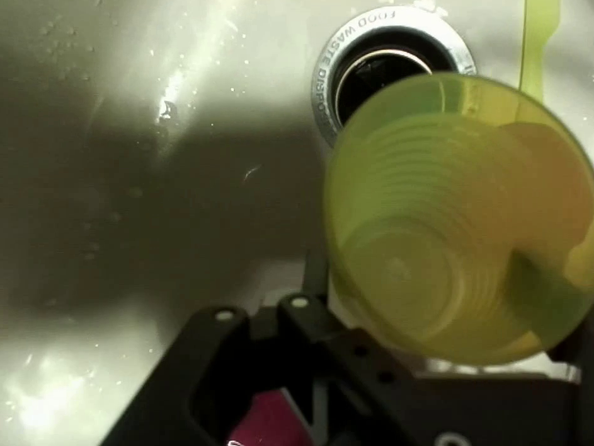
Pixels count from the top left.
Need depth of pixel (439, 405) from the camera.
3.0 inches.
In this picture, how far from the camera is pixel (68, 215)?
12.8 inches.
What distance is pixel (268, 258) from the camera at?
12.5 inches.
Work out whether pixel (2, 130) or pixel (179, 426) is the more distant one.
Pixel (2, 130).
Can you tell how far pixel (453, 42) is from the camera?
12.1 inches.
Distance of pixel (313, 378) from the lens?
4.1 inches.
